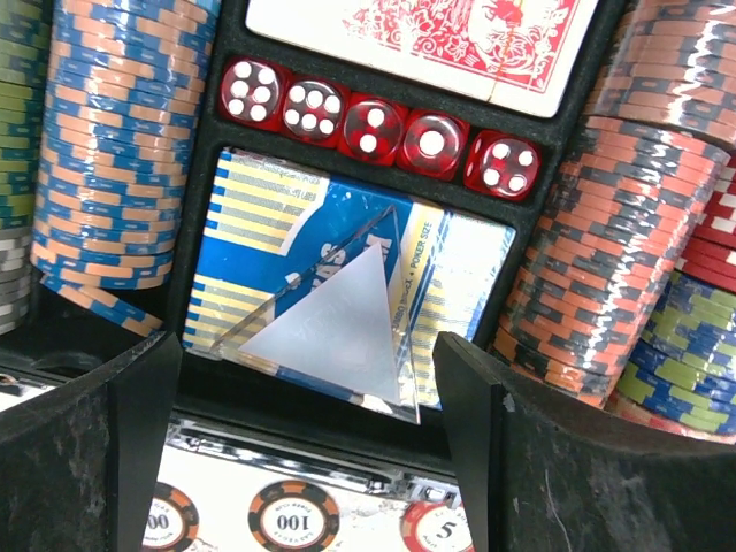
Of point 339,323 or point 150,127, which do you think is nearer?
point 150,127

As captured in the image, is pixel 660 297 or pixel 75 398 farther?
pixel 660 297

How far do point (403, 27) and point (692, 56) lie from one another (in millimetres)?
71

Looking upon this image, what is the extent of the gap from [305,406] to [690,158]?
0.418ft

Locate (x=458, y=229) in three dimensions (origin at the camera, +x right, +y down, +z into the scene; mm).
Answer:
(26, -14, 151)

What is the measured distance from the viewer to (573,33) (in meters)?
0.140

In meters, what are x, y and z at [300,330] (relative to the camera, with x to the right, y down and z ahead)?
(-0.021, 0.017, 0.153)

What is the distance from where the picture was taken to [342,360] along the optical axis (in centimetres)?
15.5

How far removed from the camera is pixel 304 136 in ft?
0.463

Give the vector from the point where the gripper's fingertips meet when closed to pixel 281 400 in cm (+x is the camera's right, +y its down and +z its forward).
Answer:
(-1.0, 2.1, 1.2)

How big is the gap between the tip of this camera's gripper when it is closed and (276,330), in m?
0.012

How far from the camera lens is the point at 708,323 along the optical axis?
15.0 centimetres

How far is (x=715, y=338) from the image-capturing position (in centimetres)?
14.9

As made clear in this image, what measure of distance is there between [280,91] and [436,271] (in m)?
0.069

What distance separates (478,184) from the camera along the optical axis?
0.152 metres

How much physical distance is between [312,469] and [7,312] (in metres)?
0.123

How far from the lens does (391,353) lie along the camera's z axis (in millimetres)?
157

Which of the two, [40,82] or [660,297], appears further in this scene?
[660,297]

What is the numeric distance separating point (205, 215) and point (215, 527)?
0.480 ft

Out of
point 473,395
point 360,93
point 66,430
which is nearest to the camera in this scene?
point 66,430

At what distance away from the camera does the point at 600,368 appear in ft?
0.483

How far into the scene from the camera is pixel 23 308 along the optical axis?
0.149 metres

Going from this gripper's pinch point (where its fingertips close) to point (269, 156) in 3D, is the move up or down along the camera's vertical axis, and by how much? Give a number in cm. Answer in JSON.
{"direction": "up", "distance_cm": 5.5}

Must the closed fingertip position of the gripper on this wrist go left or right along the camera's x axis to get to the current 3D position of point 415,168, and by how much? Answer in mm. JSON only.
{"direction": "right", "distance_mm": 31}

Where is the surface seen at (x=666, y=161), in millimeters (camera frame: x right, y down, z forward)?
(75, -29, 131)

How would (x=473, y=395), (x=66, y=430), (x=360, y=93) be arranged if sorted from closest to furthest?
(x=66, y=430) → (x=473, y=395) → (x=360, y=93)

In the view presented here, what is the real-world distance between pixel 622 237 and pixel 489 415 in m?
0.067
